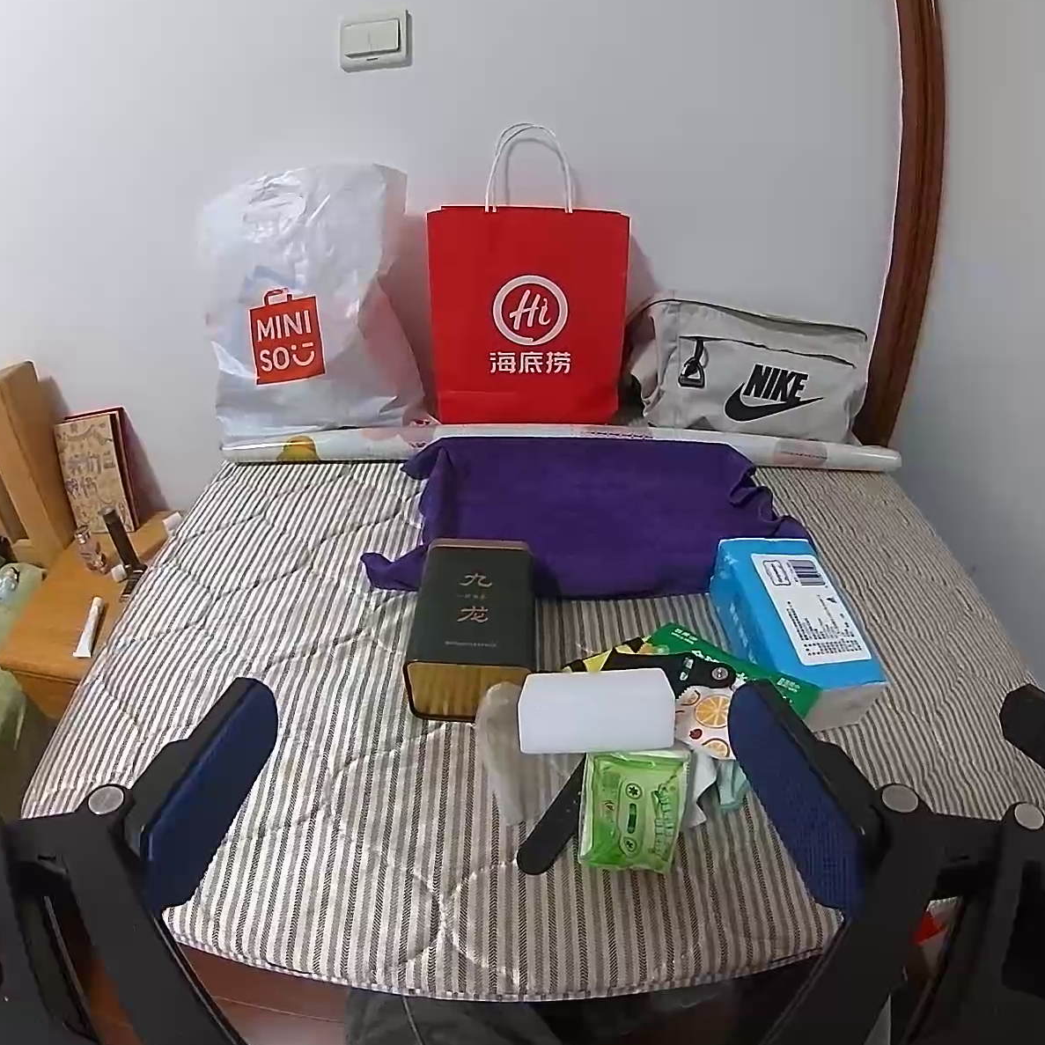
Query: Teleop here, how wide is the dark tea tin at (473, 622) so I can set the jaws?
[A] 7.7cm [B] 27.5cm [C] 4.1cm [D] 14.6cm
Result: A
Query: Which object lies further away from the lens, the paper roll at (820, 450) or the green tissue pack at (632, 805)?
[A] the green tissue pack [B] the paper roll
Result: B
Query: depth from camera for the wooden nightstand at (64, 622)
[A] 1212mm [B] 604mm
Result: B
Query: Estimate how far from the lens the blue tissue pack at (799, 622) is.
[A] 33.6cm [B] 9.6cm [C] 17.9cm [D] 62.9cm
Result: A
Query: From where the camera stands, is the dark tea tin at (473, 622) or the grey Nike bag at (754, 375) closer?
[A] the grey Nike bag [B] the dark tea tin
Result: B
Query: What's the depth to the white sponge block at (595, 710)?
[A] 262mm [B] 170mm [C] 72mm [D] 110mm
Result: A
